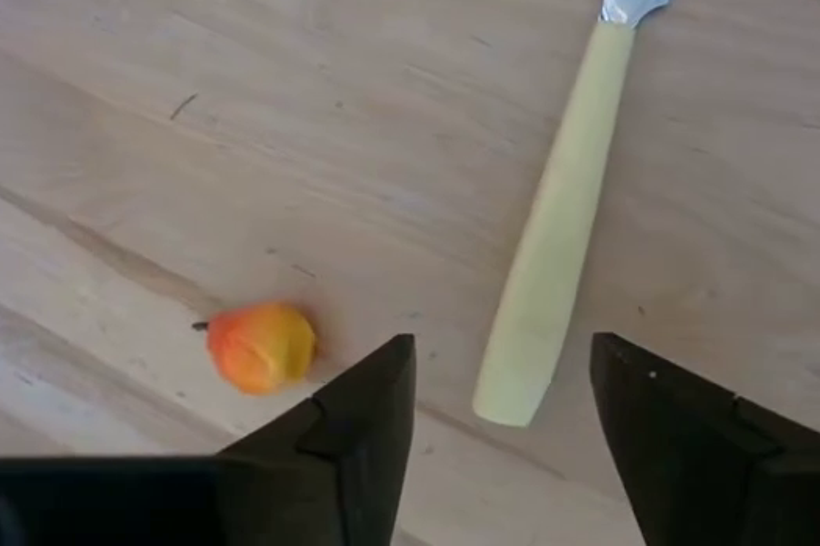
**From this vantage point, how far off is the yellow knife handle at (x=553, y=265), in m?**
0.134 m

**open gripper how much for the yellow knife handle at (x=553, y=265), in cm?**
1.6 cm

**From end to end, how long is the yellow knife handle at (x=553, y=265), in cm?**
10.9 cm

